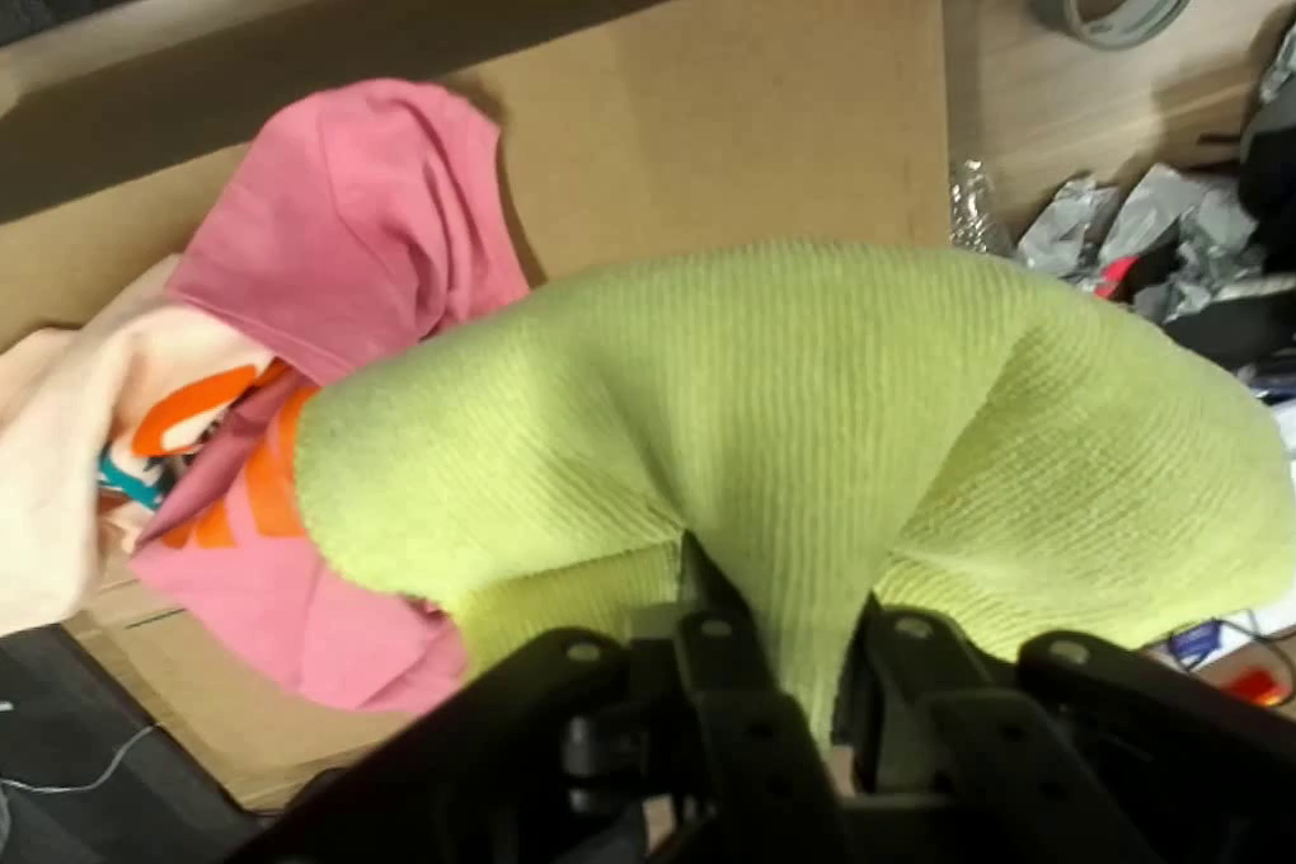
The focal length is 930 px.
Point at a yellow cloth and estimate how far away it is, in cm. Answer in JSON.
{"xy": [909, 423], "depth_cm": 14.9}
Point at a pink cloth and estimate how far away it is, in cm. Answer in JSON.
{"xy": [350, 256], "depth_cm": 35.2}
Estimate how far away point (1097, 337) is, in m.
0.156
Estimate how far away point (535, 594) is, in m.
0.176
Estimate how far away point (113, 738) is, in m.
2.048
